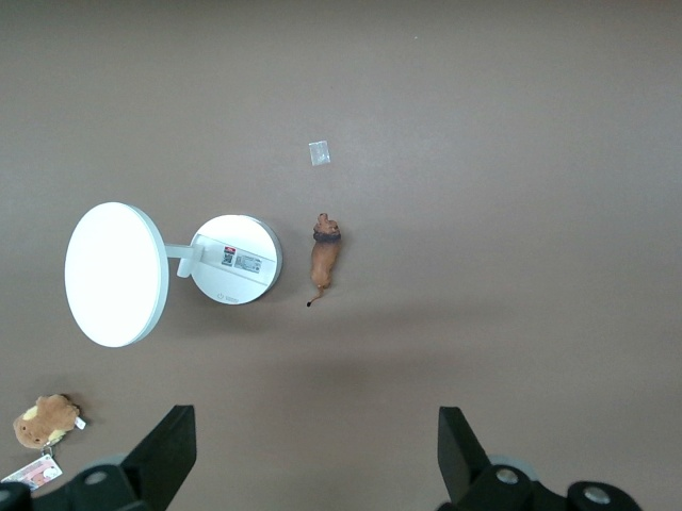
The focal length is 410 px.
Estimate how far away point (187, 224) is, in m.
0.565
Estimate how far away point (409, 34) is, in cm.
53.0
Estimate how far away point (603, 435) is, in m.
0.566
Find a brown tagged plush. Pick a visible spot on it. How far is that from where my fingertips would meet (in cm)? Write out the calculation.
Where the fingertips would meet: at (318, 416), depth ≈ 16.4 cm
Brown tagged plush: at (45, 421), depth ≈ 56.7 cm
Forward = object depth - fingertip depth = 56.7 - 16.4 = 40.3 cm
Right of the fingertips ≈ -40.4 cm
Down from the fingertips ≈ 16.1 cm
Distance = √(forward² + right² + down²) = √(40.3² + (-40.4)² + 16.1²) = 59.3 cm
